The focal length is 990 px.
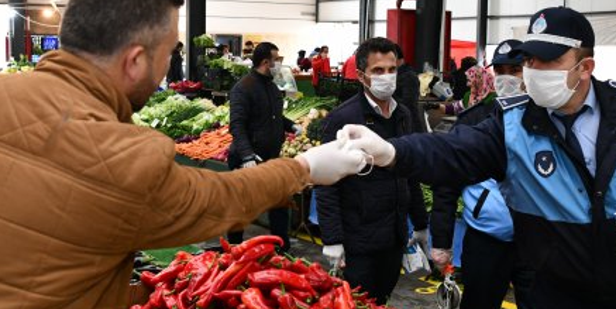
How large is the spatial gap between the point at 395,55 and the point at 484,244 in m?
1.23

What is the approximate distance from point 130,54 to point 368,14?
37.0 meters

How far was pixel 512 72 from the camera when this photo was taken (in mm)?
5365

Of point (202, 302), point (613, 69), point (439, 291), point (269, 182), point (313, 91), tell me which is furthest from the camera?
point (613, 69)

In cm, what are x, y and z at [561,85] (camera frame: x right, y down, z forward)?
(91, -25, 355)

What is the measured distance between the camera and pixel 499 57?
4.15 meters

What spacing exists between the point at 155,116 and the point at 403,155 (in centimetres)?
1251

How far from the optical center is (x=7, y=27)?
36.2 m

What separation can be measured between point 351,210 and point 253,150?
13.4 feet

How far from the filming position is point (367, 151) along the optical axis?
3202 millimetres

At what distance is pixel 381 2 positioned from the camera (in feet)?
124

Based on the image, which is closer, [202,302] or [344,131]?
[344,131]

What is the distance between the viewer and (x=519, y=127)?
3645 millimetres

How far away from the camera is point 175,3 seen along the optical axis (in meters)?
2.22

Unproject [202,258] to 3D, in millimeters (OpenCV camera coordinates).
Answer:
(-487, 481, 4527)

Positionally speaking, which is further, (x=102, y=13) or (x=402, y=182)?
(x=402, y=182)

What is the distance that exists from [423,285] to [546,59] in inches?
218

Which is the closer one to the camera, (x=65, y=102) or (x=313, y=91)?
(x=65, y=102)

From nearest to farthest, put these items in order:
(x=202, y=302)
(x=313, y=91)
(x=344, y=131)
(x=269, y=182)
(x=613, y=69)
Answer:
(x=269, y=182) → (x=344, y=131) → (x=202, y=302) → (x=313, y=91) → (x=613, y=69)

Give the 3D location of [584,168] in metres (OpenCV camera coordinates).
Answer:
(1.00, 0.05, 3.55)

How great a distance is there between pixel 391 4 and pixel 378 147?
113 feet

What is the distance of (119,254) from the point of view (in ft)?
6.86

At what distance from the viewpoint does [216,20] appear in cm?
4015
